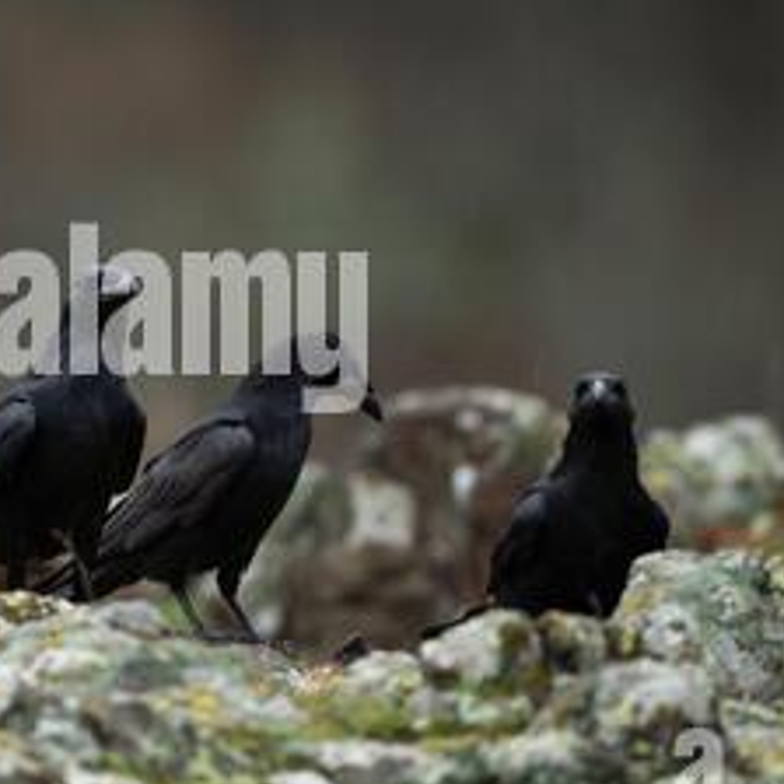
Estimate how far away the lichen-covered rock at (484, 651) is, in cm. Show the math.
Endpoints: (418, 649), (547, 649)
Actual span ~ 33.0 cm
Apparent span = 547 - 418 = 129 px
Focal length ~ 4140 px
Depth = focal length * actual span / apparent span = 4140 * 33.0 / 129 = 1059.1 cm
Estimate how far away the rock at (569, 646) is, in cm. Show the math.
Endpoints: (541, 643), (610, 643)
Actual span ~ 17.4 cm
Apparent span = 610 - 541 = 69 px
Depth = focal length * actual span / apparent span = 4140 * 17.4 / 69 = 1044.0 cm
